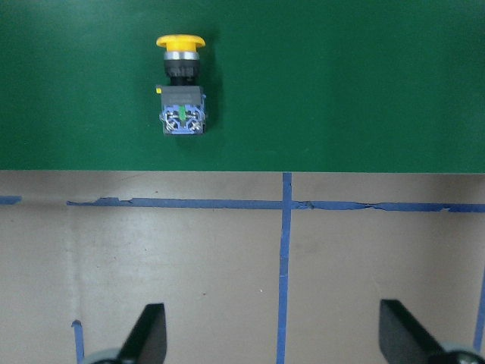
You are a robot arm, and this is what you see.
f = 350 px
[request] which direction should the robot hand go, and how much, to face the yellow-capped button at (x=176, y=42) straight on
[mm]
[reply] Jog 67 millimetres to the left and 157 millimetres up.
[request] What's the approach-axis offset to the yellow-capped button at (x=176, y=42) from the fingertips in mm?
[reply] Approx. 137 millimetres.
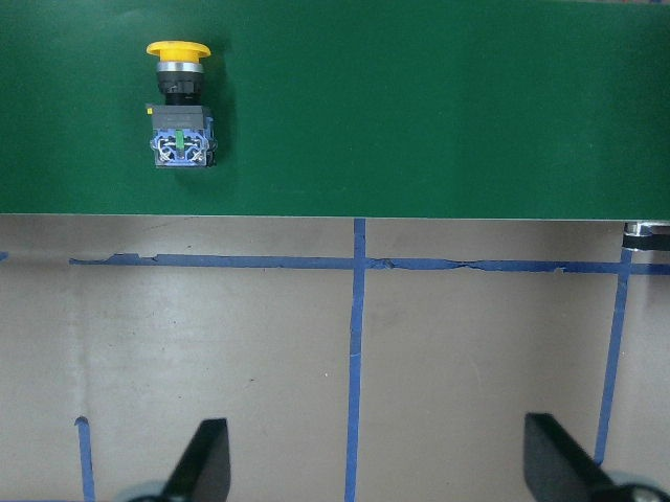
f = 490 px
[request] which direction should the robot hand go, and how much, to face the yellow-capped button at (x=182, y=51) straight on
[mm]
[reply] Jog 111 millimetres to the left and 169 millimetres up.
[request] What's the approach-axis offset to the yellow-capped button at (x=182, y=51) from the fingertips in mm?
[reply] Approx. 164 millimetres.
